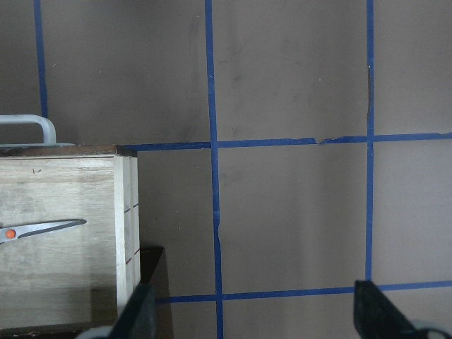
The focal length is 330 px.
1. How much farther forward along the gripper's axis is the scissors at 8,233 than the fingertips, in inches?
About 7.8 inches along the axis.
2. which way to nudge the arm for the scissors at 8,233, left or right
Pretty sure it's left.
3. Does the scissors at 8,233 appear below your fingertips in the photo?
No.
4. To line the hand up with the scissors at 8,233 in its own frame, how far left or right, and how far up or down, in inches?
Go 10.1 inches left and 1.3 inches down.
